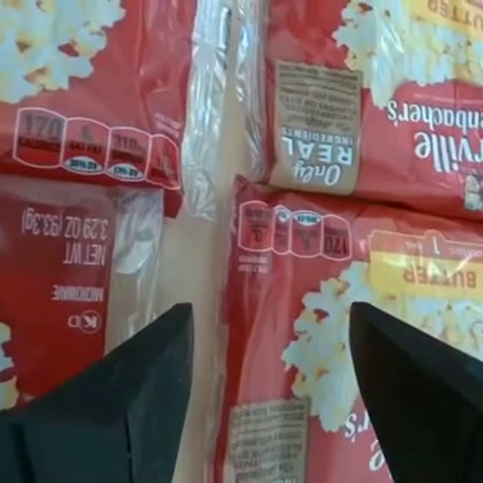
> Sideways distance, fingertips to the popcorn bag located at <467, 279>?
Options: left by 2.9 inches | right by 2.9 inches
right by 2.9 inches
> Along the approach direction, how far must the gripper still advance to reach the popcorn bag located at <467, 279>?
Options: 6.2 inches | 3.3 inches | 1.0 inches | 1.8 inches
1.8 inches
